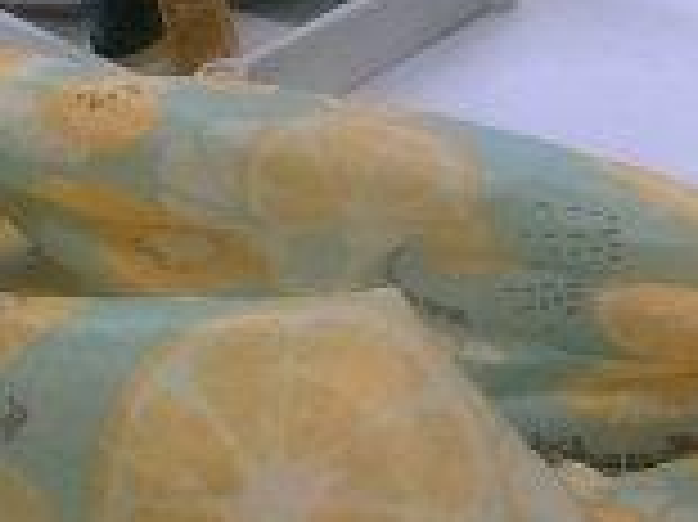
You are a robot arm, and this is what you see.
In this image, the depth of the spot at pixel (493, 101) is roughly 37 centimeters.
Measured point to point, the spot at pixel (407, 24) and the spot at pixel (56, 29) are 17 centimeters apart.
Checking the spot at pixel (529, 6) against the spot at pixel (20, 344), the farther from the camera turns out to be the spot at pixel (529, 6).
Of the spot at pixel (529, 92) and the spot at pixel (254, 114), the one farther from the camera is the spot at pixel (529, 92).
